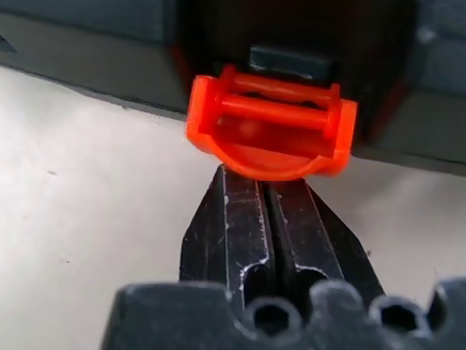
Tell me how wide the small orange latch located at (268, 120) is. Tell me briefly.
Approximately 2 centimetres.
How much length does the small orange latch located at (268, 120) have? Answer in a sentence.
It's 3 centimetres long.
How far away does the small orange latch located at (268, 120) sit from the point where this was shot? Tell me briefly.
Estimated at 7 centimetres.
